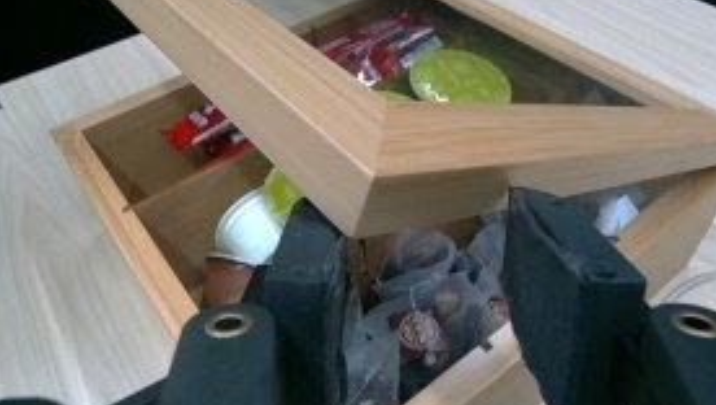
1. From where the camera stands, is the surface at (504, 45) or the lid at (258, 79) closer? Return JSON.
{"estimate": "lid at (258, 79)"}
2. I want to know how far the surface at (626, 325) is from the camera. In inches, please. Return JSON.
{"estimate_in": 2.7}
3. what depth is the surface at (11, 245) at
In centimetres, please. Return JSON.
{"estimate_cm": 33.3}
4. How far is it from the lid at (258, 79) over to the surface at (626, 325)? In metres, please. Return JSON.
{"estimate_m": 0.066}
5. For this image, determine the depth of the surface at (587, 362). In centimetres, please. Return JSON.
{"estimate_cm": 7.2}
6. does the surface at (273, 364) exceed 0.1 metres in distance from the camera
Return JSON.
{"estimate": false}
